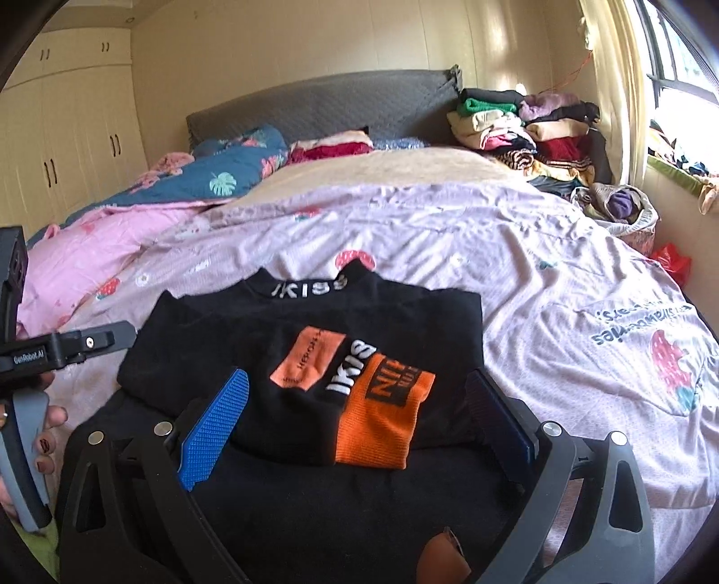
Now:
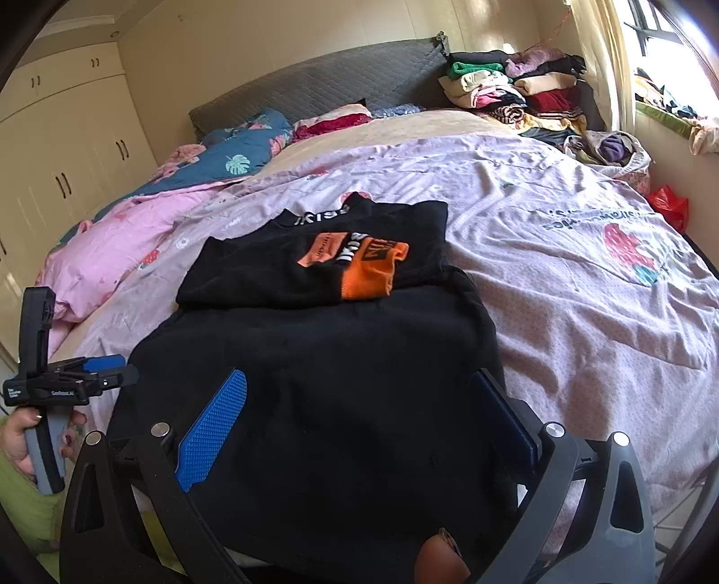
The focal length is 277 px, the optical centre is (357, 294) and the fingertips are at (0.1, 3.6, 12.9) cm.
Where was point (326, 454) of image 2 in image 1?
out of view
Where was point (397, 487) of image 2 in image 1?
out of view
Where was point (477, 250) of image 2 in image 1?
[523, 384]
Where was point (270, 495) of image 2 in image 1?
out of view
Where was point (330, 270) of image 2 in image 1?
[317, 409]
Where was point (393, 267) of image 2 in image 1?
[414, 421]
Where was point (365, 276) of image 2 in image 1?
[371, 431]
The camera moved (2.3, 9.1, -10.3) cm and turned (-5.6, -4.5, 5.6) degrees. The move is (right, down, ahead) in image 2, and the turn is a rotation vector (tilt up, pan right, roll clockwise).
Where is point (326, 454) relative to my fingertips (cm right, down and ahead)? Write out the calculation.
Same point in image 1: out of view, so can't triangulate
Estimated depth ≈ 16.6 cm
Right of the camera ≈ -2.1 cm
Down from the camera ≈ 11.0 cm
Offset = (right, down, depth) − fingertips = (-2.1, 11.0, 16.6) − (0.1, 3.6, 12.9) = (-2.2, 7.4, 3.7) cm
Between the fingers? no
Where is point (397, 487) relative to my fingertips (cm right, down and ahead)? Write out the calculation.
Same point in image 1: out of view, so can't triangulate
Estimated depth ≈ 14.0 cm
Right of the camera ≈ 2.5 cm
Down from the camera ≈ 12.0 cm
Offset = (right, down, depth) − fingertips = (2.5, 12.0, 14.0) − (0.1, 3.6, 12.9) = (2.4, 8.4, 1.1) cm
Between the fingers? no
